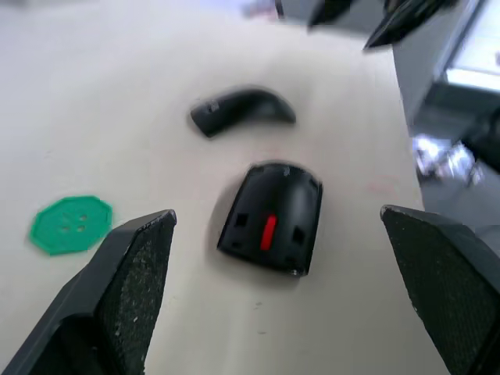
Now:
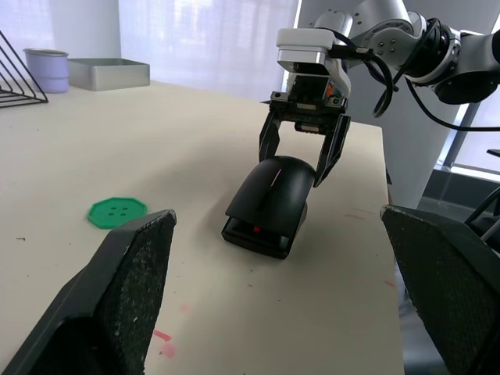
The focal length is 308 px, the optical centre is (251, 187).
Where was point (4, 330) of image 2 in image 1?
out of view
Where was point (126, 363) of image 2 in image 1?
on the gripper
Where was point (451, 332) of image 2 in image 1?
on the gripper
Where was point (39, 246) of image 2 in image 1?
out of view
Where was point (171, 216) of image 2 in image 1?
on the gripper
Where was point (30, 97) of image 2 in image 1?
out of view
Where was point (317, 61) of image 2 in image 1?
out of view
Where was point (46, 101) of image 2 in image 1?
out of view
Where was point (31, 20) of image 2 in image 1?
out of view
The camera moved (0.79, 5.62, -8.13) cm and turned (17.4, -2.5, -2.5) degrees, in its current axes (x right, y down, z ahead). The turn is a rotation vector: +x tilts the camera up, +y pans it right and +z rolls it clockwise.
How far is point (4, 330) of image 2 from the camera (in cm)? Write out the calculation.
In image 1: out of view, so can't triangulate
Estimated depth ≈ 16.2 cm
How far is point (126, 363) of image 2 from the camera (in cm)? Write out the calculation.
In image 1: it moves with the camera, so can't triangulate
Estimated depth ≈ 6.4 cm
